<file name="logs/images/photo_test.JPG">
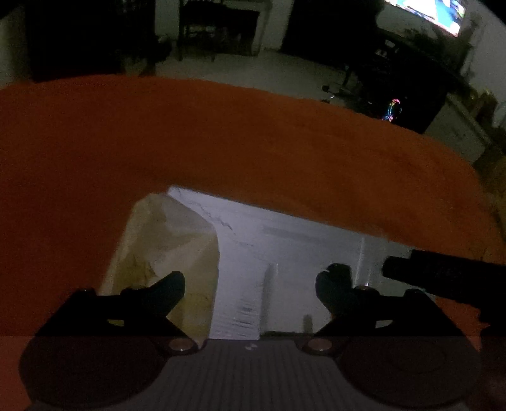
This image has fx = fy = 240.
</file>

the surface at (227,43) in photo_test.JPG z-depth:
2.115 metres
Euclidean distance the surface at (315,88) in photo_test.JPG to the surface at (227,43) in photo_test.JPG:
1.190 metres
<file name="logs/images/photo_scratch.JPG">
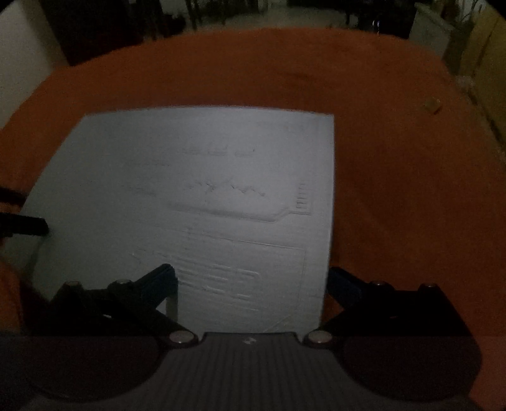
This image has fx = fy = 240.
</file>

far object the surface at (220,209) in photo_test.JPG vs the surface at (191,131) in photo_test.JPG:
the surface at (191,131) in photo_test.JPG
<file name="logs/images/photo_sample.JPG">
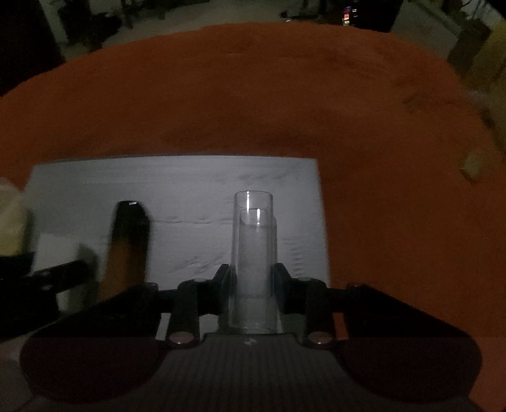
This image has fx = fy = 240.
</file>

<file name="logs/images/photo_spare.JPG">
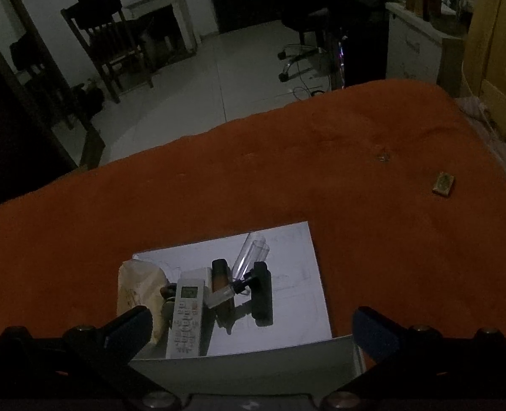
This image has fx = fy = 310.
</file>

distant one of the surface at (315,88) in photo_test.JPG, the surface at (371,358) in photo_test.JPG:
the surface at (315,88) in photo_test.JPG
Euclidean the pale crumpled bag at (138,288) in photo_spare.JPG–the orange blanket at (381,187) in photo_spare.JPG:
0.516 metres
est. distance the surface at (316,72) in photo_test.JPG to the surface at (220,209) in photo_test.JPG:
2.681 metres
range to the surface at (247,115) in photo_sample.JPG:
0.252 metres
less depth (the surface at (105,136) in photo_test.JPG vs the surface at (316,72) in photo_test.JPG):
the surface at (105,136) in photo_test.JPG
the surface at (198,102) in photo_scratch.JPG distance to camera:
0.474 metres
